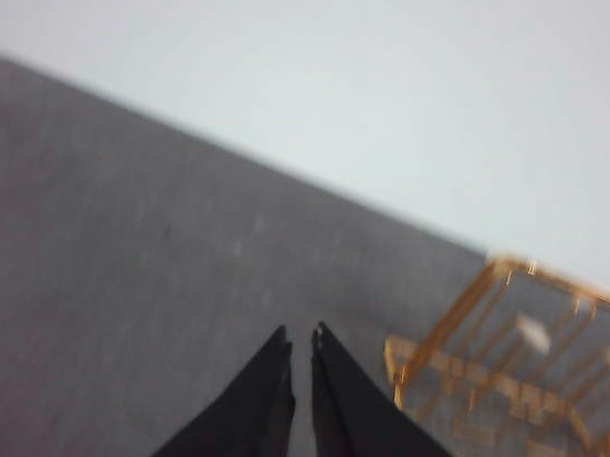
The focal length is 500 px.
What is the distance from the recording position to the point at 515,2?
657 millimetres

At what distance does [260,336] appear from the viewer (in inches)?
18.27

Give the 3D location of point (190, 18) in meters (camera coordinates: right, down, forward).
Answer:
(-0.157, -0.288, 0.685)

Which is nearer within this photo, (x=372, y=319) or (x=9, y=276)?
(x=9, y=276)

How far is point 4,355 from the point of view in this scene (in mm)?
343

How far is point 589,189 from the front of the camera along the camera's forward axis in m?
0.776

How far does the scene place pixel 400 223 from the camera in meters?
0.830

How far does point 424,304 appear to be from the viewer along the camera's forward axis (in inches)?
25.23

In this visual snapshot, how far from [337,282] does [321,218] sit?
14.8cm

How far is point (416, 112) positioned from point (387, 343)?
362mm

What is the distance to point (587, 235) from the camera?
81.7cm

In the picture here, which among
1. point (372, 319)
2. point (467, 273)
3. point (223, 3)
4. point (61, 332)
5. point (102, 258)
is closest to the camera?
point (61, 332)

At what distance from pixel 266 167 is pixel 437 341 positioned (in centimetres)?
43.7

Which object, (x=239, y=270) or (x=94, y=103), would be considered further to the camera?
(x=94, y=103)

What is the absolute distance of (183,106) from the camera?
29.35 inches

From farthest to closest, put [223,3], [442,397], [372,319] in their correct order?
1. [223,3]
2. [372,319]
3. [442,397]

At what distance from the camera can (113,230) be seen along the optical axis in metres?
0.501

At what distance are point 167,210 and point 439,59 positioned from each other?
423 mm

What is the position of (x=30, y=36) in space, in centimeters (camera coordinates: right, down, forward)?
(-38.5, -26.9, 70.1)

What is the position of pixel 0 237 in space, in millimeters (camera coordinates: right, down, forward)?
(-259, 8, 429)

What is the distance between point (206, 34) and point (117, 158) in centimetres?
22.0

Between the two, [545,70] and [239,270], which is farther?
[545,70]

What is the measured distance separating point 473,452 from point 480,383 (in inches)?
4.05
